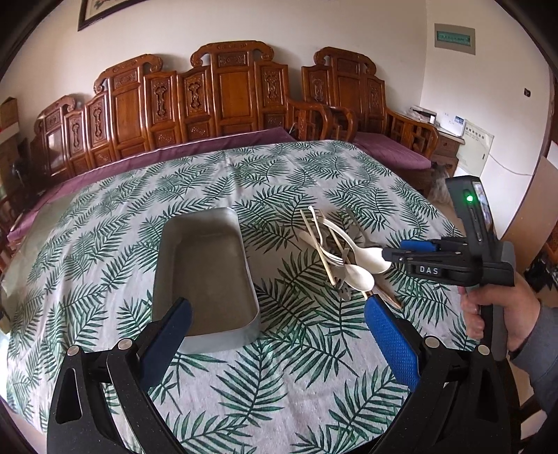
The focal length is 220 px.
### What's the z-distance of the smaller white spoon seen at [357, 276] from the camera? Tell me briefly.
Around 293 millimeters.

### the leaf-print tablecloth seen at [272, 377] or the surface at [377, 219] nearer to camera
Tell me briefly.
It looks like the leaf-print tablecloth seen at [272, 377] is nearer.

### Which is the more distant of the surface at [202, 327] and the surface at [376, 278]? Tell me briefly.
The surface at [376, 278], by depth.

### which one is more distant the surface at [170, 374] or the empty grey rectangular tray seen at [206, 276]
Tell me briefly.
My answer is the empty grey rectangular tray seen at [206, 276].

